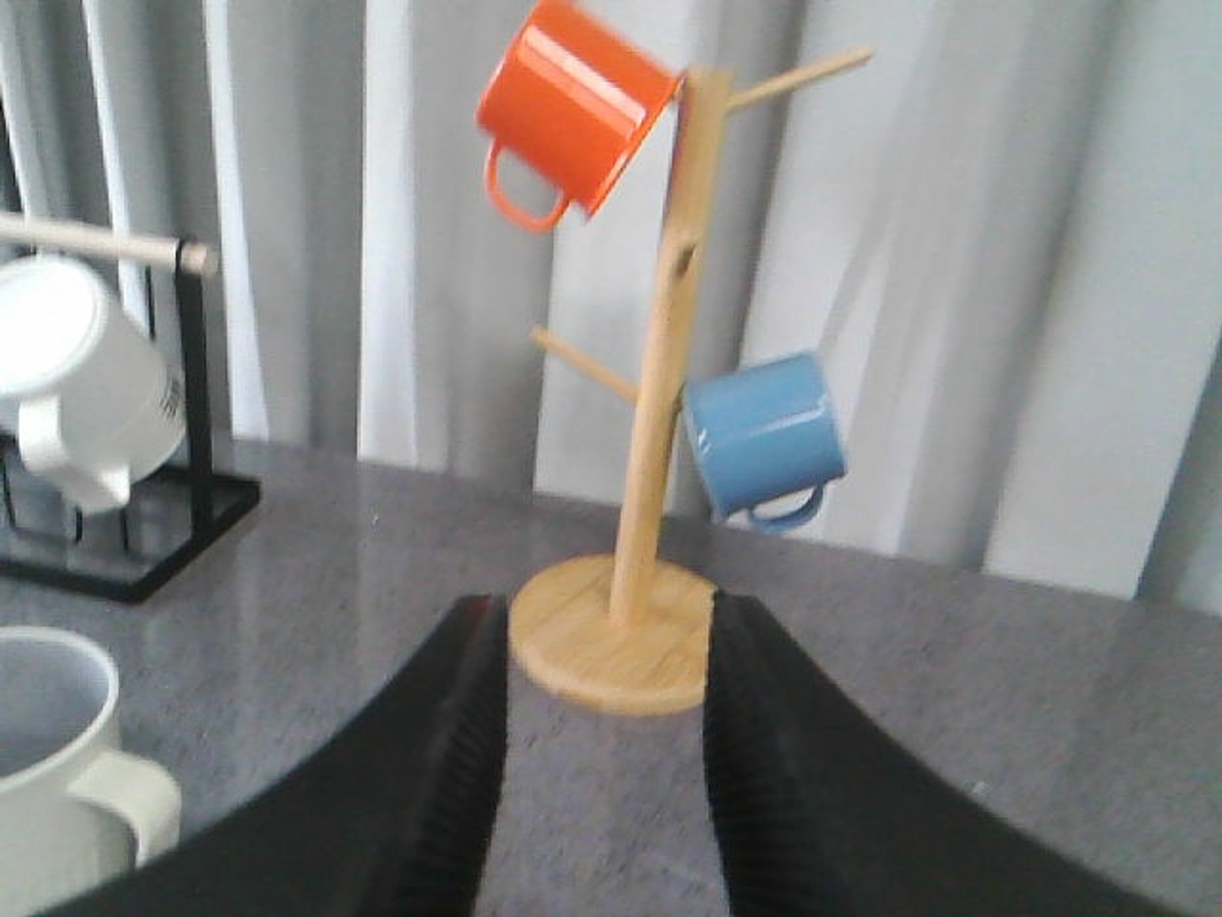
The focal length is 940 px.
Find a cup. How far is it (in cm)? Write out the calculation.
Position in the image: (575, 96)
Opposite edges: (494, 79), (624, 166)
Size in the image = √((624 - 494)² + (166 - 79)²) = 156 px
Physical size ≈ 6.8 cm
Depth = focal length × physical size / size in the image = 940 × 6.8 / 156 = 41.0 cm
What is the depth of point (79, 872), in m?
0.308
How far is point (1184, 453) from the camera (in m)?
0.594
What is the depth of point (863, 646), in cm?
54.6
